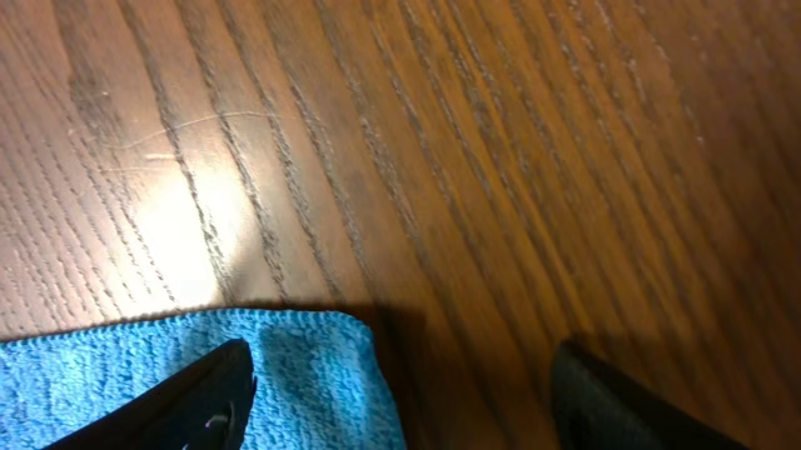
How far should you strafe to line up with the ribbed blue cloth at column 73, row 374 (millimeters)? A rough figure will do. Spell it out. Answer: eighty-seven millimetres left
by how far is the ribbed blue cloth above or below the gripper axis in the wrist cam image
I need it in millimeters. A rough figure will do. Spell it out. Answer: eleven millimetres down
How far off is the ribbed blue cloth from whoever took this picture (millimeters)? A rough figure will do. Spell it out. Answer: one hundred nine millimetres
